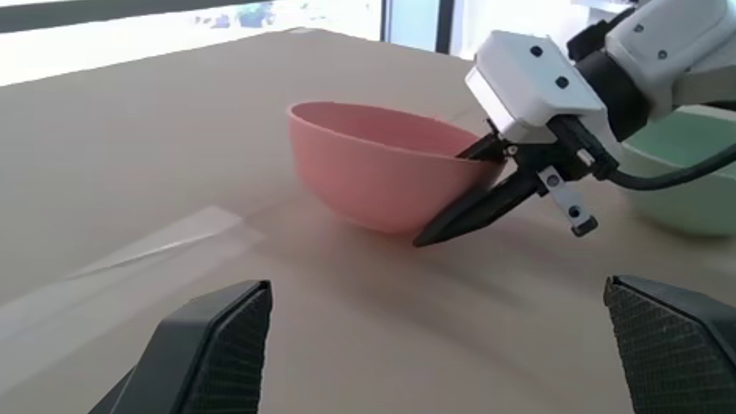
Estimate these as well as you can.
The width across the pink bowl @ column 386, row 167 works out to 102 mm.
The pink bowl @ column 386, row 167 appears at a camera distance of 324 mm.
